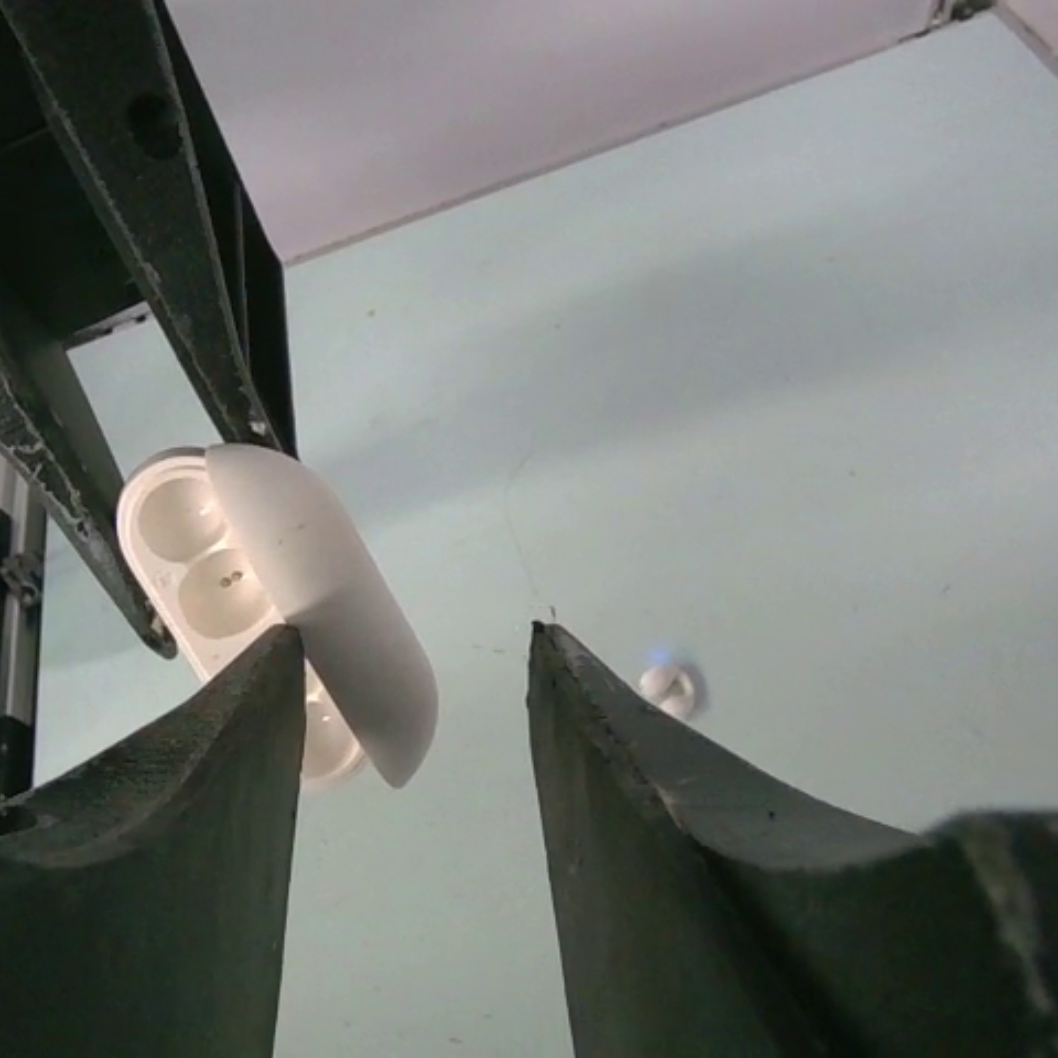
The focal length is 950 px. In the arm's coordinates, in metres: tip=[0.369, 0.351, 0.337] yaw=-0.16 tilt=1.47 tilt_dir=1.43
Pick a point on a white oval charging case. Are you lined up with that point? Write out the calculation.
White oval charging case: pixel (239, 538)
Where the gripper would land if it went straight down: (423, 653)
Error right in the image ~ -0.025 m
Error up in the image ~ 0.013 m
Image right, in the arm's axes = (cos(yaw), sin(yaw)) = (cos(-0.16), sin(-0.16)) = (0.987, -0.159)
Image up, in the arm's axes = (-sin(yaw), cos(yaw)) = (0.159, 0.987)
Move = error right * image right + error up * image up = -0.025 * (0.987, -0.159) + 0.013 * (0.159, 0.987) = (-0.023, 0.017) m
New position = tip + move = (0.369, 0.351) + (-0.023, 0.017) = (0.346, 0.368) m
Distance to move = sqrt((-0.023)**2 + 0.017**2) = 0.029 m
Lined up (within 0.02 m)? 0.029 >= 0.02, so no
